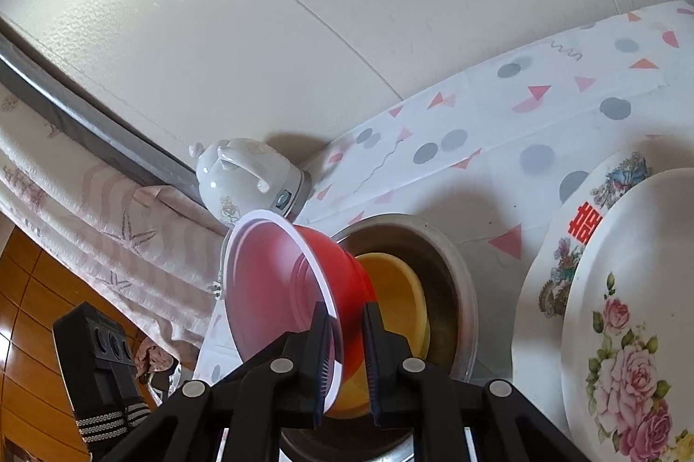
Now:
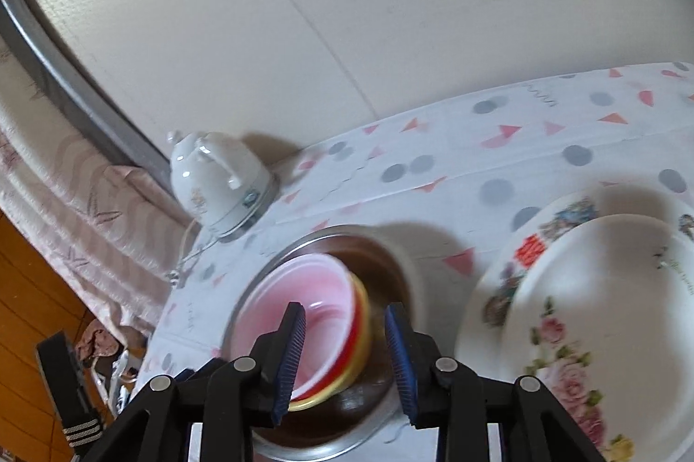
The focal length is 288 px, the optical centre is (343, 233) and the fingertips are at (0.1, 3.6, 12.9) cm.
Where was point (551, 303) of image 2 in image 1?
[612, 281]
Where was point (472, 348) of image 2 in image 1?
[529, 342]
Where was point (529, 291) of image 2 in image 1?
[588, 269]
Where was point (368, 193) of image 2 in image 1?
[402, 178]
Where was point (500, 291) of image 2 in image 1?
[557, 273]
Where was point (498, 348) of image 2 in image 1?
[559, 339]
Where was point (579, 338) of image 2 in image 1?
[644, 320]
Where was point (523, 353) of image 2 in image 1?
[587, 343]
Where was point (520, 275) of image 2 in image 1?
[578, 252]
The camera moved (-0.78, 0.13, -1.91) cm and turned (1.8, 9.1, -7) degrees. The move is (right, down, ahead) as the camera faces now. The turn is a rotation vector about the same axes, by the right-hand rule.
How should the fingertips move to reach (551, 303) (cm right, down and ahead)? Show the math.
In image 1: (612, 281)
Lens distortion: too large to triangulate
Estimated depth ≈ 13.0 cm
Right of the camera ≈ 12.0 cm
Down from the camera ≈ 4.0 cm
Offset = (right, down, depth) - fingertips = (12.0, 4.0, 13.0) - (0.1, 3.6, 12.9) = (11.9, 0.4, 0.1) cm
If I closed now, would that point be between the fingertips? no
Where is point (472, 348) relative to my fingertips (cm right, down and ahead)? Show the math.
In image 1: (529, 342)
Lens distortion: too large to triangulate
Estimated depth ≈ 13.0 cm
Right of the camera ≈ 6.7 cm
Down from the camera ≈ 6.0 cm
Offset = (right, down, depth) - fingertips = (6.7, 6.0, 13.0) - (0.1, 3.6, 12.9) = (6.6, 2.4, 0.1) cm
If I closed now, would that point be between the fingertips? no
